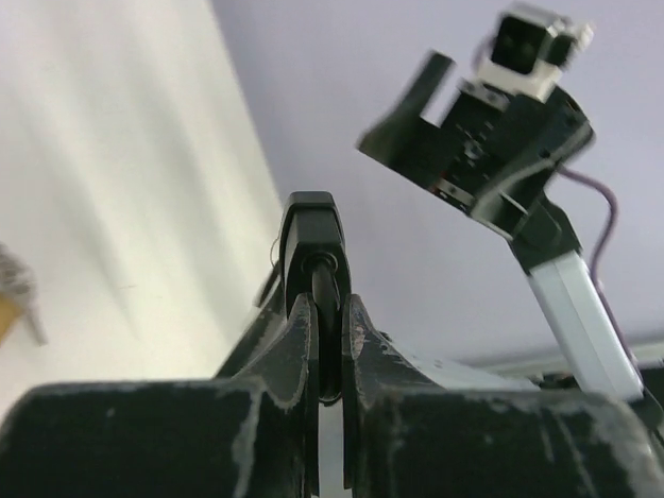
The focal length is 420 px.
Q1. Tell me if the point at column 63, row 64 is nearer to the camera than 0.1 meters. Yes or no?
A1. No.

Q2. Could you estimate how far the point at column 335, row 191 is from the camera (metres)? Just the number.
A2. 0.762

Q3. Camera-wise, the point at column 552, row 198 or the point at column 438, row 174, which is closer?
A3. point at column 438, row 174

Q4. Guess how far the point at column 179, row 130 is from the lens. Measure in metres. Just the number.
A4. 0.470

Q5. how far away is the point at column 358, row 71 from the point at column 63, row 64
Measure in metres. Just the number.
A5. 0.457

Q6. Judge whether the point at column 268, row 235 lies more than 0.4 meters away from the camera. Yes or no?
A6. Yes.

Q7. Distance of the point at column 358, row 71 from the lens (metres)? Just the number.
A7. 0.679

